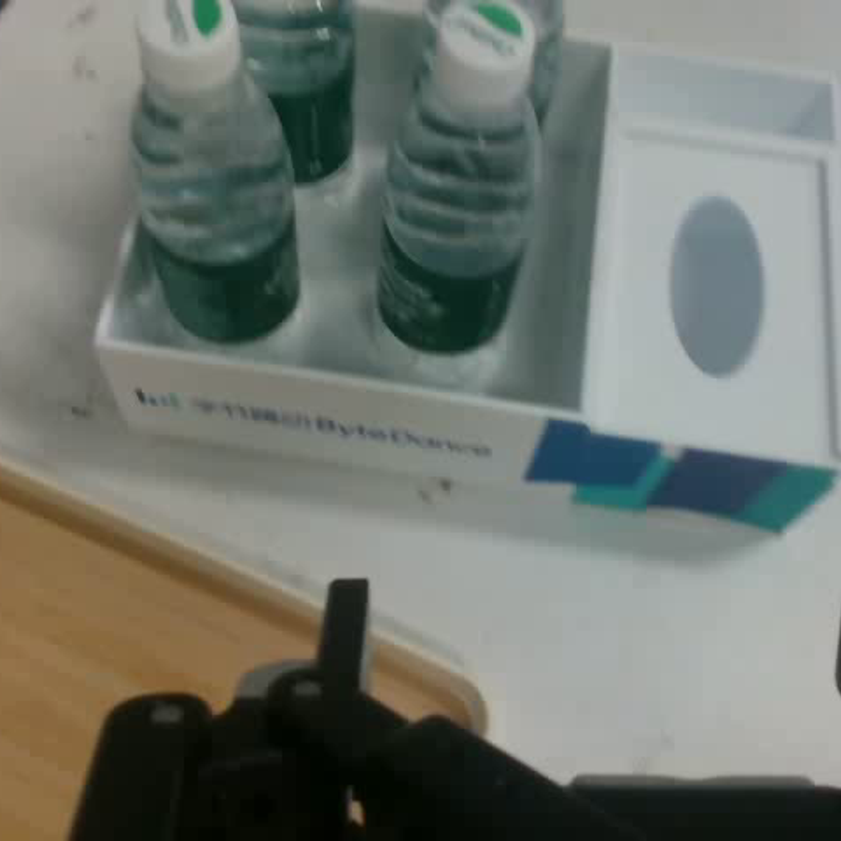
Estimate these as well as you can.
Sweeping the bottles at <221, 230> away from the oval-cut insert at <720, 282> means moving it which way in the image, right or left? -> left
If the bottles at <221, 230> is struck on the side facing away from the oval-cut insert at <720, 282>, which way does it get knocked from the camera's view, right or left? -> right
